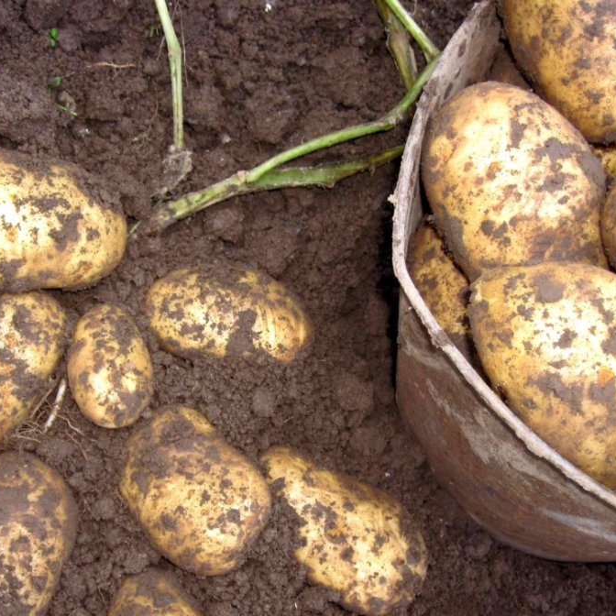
Question: Of the green plant stalk at (262, 184) and the yellow potato at (578, 362), is the latter farther from the camera? Answer in JSON.
Answer: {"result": false}

Question: Of the spot at (475, 220) and the spot at (336, 445), is the latter farther from the camera? Answer in JSON.
Answer: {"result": true}

Question: The green plant stalk at (262, 184) is how far from the yellow potato at (578, 362) in cm? Answer in JSON.
Answer: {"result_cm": 19}

Question: Camera distance of the spot at (313, 64) in cm? Answer in JSON.
Answer: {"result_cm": 53}

